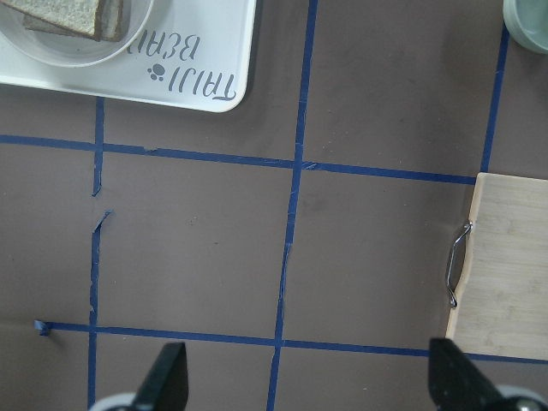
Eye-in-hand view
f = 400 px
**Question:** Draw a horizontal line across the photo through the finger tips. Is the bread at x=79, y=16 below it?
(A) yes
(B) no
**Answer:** (B)

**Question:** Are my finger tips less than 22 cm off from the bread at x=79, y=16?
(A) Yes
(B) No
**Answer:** (B)

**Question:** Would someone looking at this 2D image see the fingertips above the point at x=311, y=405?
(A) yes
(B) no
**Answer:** (A)

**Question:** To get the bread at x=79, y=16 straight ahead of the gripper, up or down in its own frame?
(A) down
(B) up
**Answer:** (B)

